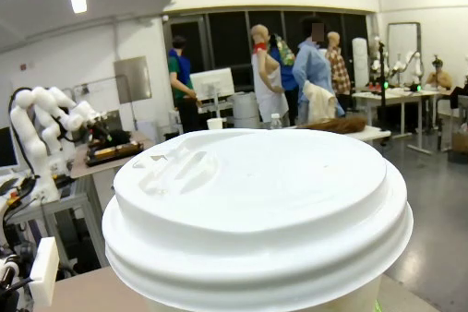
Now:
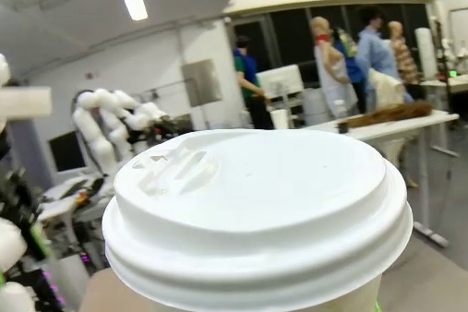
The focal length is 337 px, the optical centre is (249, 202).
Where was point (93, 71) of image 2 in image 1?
[28, 62]
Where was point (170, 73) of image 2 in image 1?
[102, 68]
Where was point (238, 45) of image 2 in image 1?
[174, 46]
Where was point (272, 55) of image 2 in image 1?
[206, 57]
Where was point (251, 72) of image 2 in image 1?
[185, 73]
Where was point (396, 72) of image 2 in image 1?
[330, 83]
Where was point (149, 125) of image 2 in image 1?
[83, 125]
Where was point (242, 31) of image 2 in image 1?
[179, 32]
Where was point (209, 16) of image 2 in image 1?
[148, 13]
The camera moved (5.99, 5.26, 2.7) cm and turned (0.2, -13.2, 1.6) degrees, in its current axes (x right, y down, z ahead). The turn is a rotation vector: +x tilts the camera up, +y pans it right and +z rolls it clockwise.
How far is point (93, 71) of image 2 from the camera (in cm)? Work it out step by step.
In image 1: (28, 62)
Lens distortion: too large to triangulate
Estimated depth ≈ 529.3 cm
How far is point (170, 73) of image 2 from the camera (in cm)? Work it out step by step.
In image 1: (102, 68)
Lens distortion: too large to triangulate
Estimated depth ≈ 568.3 cm
